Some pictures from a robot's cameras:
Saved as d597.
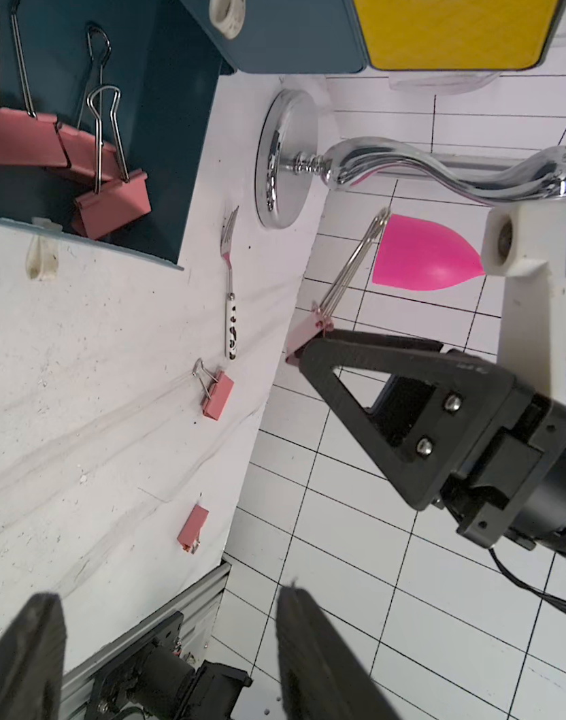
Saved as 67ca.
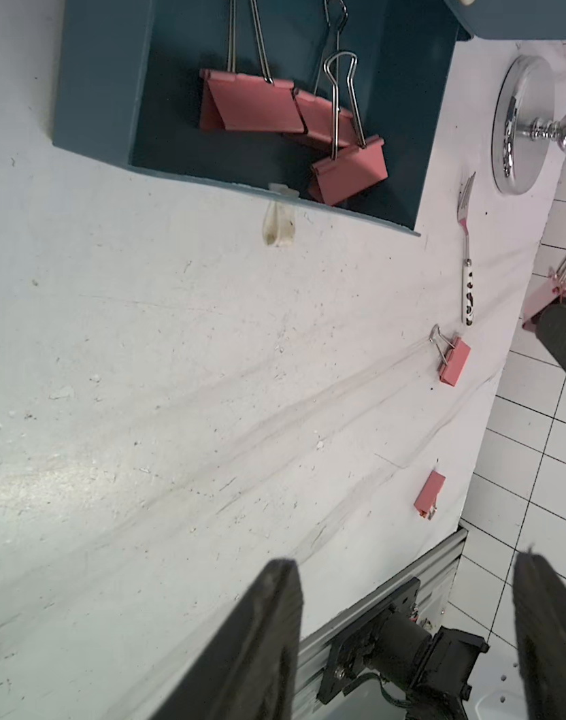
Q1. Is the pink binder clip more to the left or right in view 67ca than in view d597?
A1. Right.

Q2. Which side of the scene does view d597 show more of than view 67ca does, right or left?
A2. Right.

